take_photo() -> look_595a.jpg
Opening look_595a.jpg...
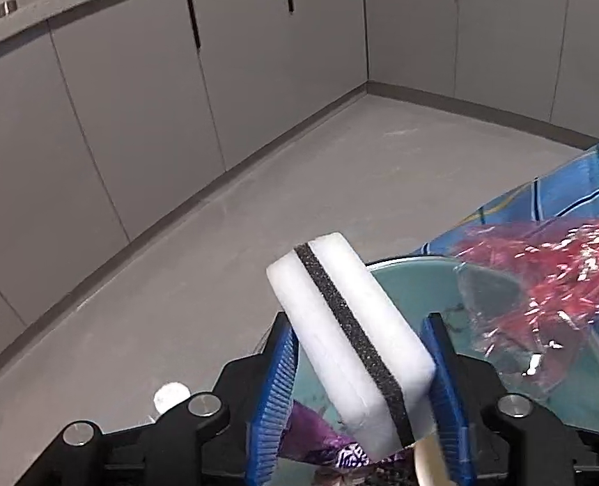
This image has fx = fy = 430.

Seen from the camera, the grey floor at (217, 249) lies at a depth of 4.1 feet.
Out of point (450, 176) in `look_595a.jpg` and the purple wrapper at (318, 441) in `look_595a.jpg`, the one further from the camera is point (450, 176) in `look_595a.jpg`.
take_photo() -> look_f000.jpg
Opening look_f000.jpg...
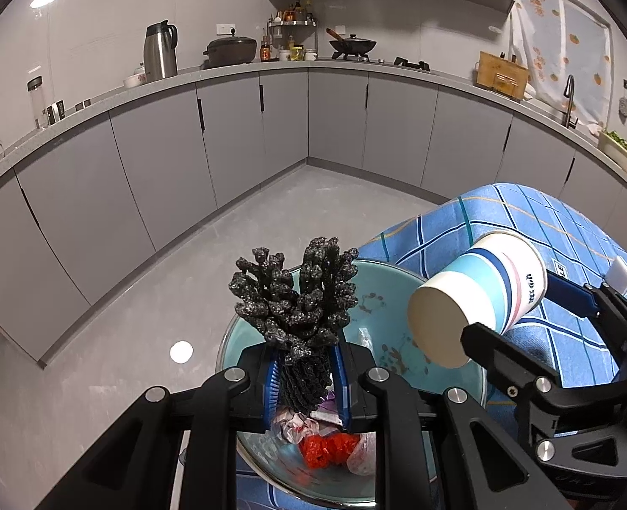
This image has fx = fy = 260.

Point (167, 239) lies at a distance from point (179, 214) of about 0.4 feet.
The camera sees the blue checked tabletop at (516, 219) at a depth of 1.0 feet.
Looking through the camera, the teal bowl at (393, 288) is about 0.9 feet away.
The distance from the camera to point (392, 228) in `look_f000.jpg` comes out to 1.5 feet.
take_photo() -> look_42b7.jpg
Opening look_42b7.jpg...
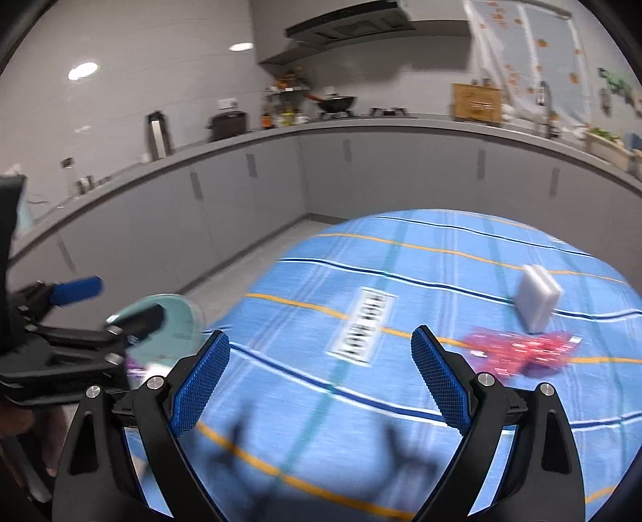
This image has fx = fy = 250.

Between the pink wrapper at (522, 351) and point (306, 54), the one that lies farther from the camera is point (306, 54).
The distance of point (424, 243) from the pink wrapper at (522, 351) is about 0.7 feet.
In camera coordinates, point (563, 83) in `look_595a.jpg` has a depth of 4.1 feet.
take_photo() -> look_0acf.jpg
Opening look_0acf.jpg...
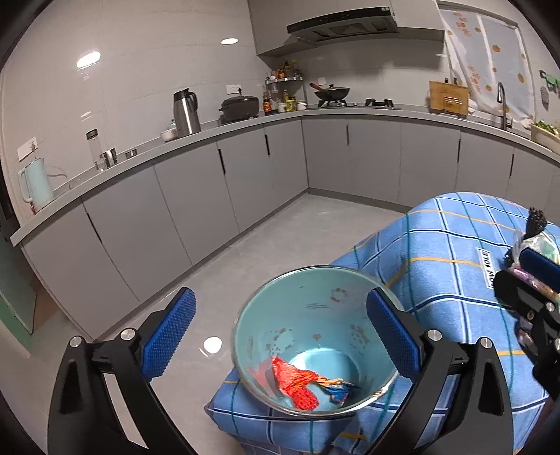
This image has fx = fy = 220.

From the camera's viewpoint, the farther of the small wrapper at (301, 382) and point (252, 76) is point (252, 76).
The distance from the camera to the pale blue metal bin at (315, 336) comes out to 1.3 feet.
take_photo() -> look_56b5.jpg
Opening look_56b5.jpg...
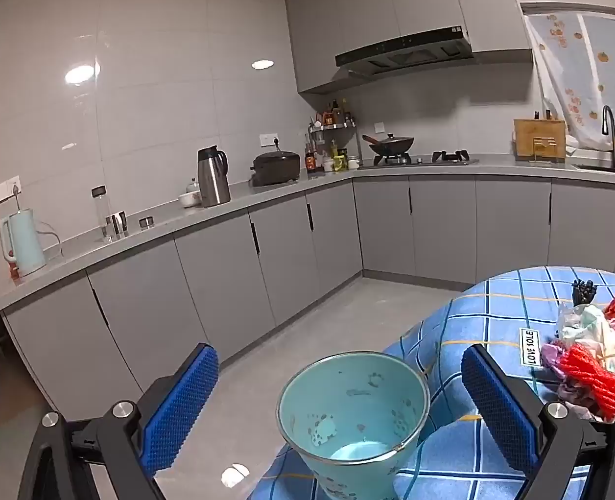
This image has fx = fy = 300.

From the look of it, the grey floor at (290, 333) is 5.5 feet from the camera.
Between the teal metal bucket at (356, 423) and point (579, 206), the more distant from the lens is point (579, 206).
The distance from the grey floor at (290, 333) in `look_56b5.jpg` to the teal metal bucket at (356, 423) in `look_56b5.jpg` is 3.9 feet.
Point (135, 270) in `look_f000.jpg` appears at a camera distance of 3.2 feet.
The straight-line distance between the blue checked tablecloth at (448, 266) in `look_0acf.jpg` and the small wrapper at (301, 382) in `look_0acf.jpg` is 1.0 feet.
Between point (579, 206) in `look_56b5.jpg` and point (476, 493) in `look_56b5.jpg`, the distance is 5.0 feet.
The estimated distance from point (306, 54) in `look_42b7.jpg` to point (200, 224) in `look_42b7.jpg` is 5.9 feet.
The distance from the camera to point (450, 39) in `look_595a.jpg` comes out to 4.7 feet.
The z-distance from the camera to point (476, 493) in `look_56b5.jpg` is 0.7 feet.
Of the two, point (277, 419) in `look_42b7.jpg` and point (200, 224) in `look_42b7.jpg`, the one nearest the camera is point (277, 419) in `look_42b7.jpg`.
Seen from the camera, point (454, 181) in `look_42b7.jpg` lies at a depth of 3.8 feet.
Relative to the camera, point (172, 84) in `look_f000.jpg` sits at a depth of 2.4 feet.
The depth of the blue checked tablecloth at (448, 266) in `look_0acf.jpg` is 0.8 feet.
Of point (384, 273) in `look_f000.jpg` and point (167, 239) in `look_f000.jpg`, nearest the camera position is point (384, 273) in `look_f000.jpg`.
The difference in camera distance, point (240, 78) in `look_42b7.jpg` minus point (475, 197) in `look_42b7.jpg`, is 1.7 feet.
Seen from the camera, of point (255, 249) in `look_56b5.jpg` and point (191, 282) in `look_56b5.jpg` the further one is point (255, 249) in `look_56b5.jpg`.
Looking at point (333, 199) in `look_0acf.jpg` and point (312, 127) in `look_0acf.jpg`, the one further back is point (333, 199) in `look_0acf.jpg`.
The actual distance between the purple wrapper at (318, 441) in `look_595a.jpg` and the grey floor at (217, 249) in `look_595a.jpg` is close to 3.4 feet.
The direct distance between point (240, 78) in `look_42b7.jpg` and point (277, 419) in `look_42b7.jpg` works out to 7.7 feet.
